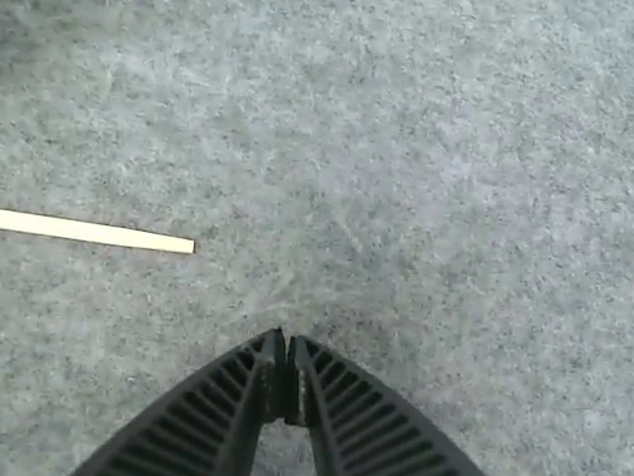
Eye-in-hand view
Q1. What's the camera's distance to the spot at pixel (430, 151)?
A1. 9.3 in

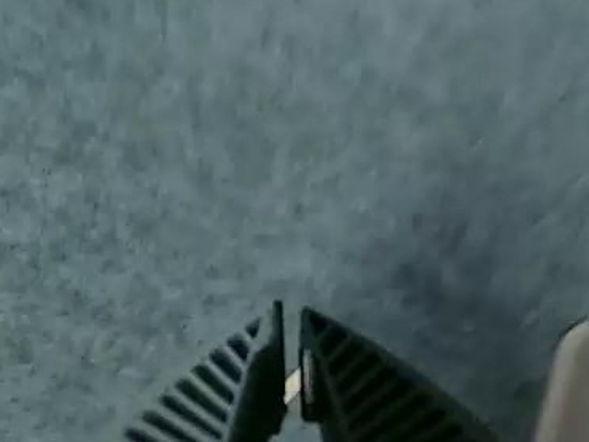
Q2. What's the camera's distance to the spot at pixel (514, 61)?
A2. 11.9 in

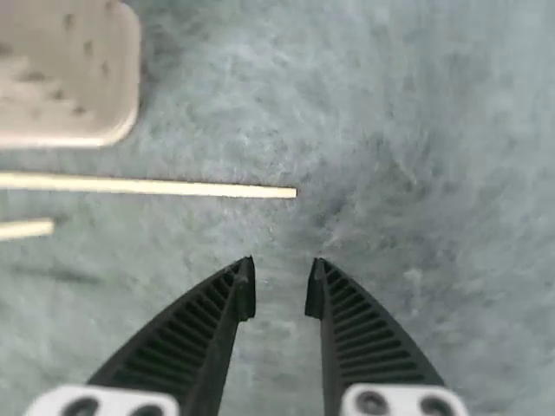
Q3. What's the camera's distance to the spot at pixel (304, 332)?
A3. 7.3 in

